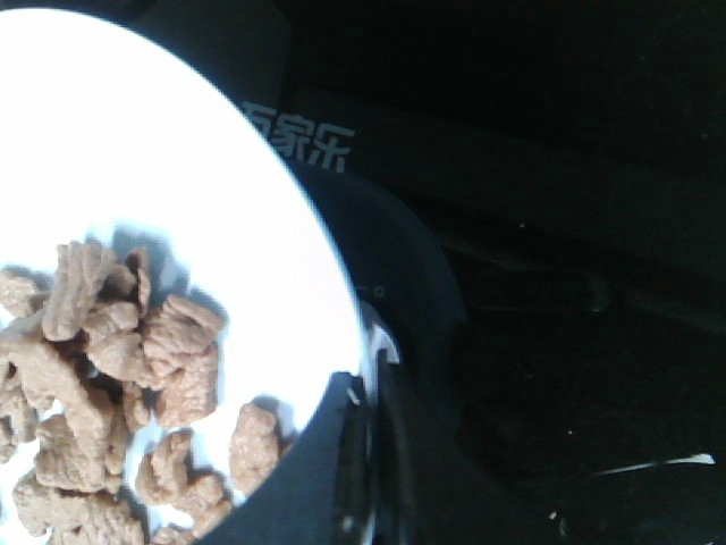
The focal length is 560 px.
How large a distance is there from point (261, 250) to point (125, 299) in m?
0.041

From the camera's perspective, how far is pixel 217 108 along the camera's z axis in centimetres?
12.1

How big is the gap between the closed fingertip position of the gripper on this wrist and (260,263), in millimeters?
43

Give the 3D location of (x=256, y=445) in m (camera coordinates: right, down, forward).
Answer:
(-0.025, 0.045, 0.137)

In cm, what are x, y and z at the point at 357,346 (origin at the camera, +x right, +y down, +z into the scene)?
(0.0, 1.8, 11.5)

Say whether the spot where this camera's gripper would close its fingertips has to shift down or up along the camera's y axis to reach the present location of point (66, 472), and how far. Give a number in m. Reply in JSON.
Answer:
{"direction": "down", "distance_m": 0.026}

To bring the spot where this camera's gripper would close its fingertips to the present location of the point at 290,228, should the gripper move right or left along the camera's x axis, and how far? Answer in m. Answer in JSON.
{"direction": "left", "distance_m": 0.018}

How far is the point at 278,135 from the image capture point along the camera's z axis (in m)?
0.194

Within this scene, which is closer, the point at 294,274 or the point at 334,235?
the point at 294,274

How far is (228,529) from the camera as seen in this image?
64 millimetres

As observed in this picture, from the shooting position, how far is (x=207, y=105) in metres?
0.121

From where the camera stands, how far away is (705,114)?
0.156 metres

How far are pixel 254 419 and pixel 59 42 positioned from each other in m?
0.099

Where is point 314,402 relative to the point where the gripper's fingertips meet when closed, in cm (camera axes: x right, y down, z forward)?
(-1.3, 0.1, 1.4)

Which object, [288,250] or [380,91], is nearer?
[288,250]

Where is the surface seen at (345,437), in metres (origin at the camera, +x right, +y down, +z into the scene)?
(-0.002, 0.027, 0.085)

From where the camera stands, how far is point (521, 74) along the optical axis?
17.1 cm

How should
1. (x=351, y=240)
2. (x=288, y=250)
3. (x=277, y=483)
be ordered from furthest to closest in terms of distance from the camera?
(x=351, y=240)
(x=288, y=250)
(x=277, y=483)

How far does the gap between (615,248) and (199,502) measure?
5.23 inches

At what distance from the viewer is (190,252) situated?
0.458ft

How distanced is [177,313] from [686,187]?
14.1 centimetres

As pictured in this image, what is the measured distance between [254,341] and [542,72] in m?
0.116

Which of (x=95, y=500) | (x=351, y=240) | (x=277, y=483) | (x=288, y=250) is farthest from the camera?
(x=351, y=240)

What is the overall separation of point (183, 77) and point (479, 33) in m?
0.099

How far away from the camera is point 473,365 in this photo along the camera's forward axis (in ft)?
0.557

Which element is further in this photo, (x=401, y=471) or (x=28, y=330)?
(x=28, y=330)

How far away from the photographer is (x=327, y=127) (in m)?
0.188
